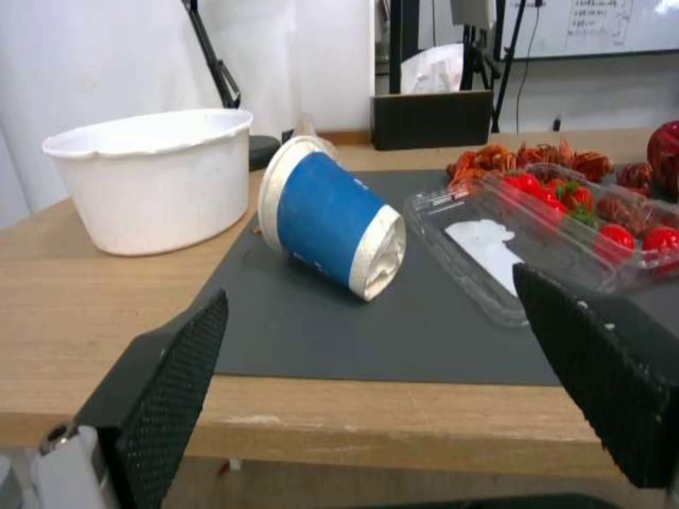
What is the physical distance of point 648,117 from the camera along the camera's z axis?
8.058 ft

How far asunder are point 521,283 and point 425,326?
143 mm

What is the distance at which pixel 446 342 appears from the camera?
0.238 metres

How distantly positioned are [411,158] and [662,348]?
22.75 inches

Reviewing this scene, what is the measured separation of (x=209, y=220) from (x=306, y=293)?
15.7 cm

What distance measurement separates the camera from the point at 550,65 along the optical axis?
2.366 metres

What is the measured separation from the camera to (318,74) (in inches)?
27.89

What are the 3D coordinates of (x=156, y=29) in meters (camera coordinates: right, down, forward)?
(-0.385, -0.370, 0.731)

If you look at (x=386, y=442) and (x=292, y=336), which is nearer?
(x=386, y=442)

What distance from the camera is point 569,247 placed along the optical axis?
30.2 cm

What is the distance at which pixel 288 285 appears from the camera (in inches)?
12.13

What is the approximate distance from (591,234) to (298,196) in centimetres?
24.7

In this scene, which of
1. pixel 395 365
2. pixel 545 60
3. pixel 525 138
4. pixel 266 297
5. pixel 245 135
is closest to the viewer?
pixel 395 365

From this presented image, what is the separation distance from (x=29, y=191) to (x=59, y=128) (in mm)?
169

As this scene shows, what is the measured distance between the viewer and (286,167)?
30.0cm

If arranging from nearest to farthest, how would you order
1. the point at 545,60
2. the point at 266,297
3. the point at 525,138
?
the point at 266,297 → the point at 525,138 → the point at 545,60

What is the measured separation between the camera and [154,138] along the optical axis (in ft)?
1.636

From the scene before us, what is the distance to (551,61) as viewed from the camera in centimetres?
235.6

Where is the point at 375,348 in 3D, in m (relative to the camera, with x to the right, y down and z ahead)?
(0.027, 0.046, 0.239)

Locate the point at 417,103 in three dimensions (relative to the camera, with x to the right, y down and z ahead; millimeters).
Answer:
(152, -219, 644)

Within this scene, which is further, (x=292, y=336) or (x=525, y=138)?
(x=525, y=138)

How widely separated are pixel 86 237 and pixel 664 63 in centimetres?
333.5

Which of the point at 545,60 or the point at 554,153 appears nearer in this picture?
the point at 554,153
